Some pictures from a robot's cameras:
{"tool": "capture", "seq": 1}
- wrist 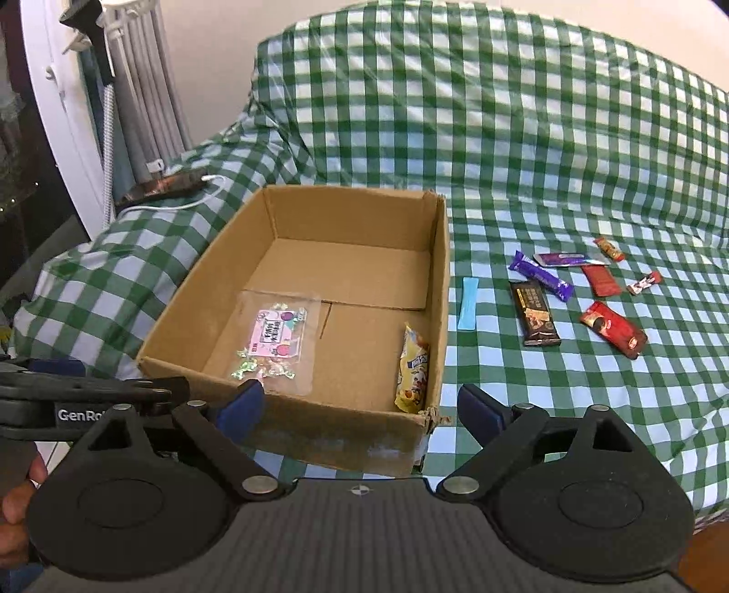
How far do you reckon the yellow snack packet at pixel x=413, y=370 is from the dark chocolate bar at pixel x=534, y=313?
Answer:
0.217 m
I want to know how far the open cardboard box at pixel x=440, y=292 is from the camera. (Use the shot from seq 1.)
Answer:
The depth is 0.332 m.
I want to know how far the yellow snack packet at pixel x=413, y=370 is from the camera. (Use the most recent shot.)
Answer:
It's roughly 0.343 m from the lens.
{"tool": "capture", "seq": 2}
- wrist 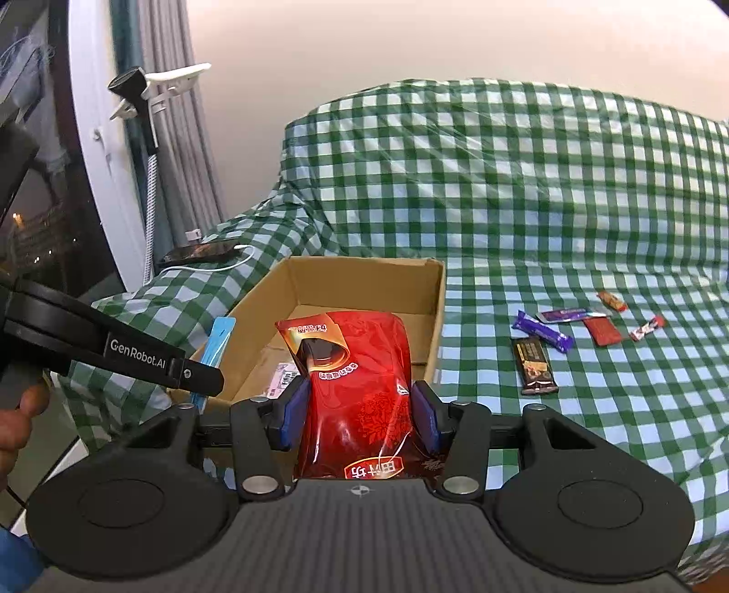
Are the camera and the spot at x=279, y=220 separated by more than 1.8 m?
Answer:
nope
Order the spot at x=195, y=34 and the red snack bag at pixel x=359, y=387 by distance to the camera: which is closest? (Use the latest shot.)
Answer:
The red snack bag at pixel x=359, y=387 is nearer.
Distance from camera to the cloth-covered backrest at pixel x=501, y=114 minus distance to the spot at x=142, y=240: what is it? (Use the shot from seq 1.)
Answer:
It's 0.193 m farther away.
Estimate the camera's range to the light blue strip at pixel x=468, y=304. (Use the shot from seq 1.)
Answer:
Around 0.477 m.
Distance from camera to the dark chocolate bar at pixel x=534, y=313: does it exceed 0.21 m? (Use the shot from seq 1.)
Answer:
yep
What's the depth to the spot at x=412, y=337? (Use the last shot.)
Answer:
The camera is 0.531 m from the spot at x=412, y=337.
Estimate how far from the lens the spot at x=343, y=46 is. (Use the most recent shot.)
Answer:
Roughly 0.759 m.
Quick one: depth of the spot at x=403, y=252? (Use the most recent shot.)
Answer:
Its depth is about 0.792 m.
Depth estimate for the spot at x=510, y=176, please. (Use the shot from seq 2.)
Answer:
Depth: 0.656 m.
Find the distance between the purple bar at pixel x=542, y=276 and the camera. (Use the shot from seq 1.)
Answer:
0.479 m.
